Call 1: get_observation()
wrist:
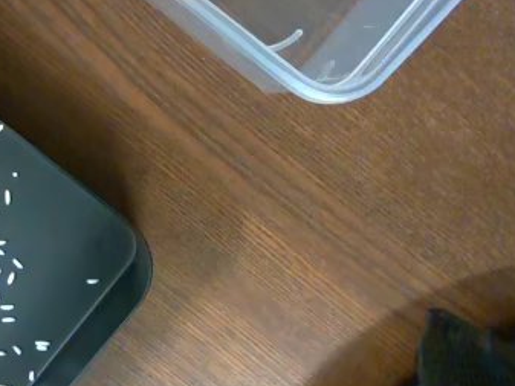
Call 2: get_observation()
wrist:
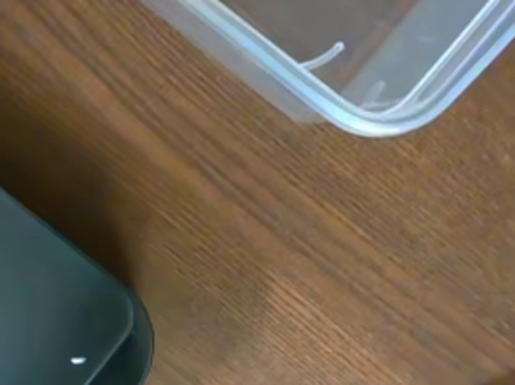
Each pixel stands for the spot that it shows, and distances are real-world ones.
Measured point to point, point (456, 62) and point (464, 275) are 13 cm apart.
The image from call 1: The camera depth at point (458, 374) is 9 cm.
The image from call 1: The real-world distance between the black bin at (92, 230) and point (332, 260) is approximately 12 cm.
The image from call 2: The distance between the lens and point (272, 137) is 25 cm.
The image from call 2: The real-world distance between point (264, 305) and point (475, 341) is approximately 9 cm.
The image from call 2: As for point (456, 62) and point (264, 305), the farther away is point (264, 305).
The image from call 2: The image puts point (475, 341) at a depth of 26 cm.
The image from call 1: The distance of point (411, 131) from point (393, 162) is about 2 cm.
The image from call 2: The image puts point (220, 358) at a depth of 25 cm.
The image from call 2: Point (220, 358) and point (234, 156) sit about 8 cm from each other.
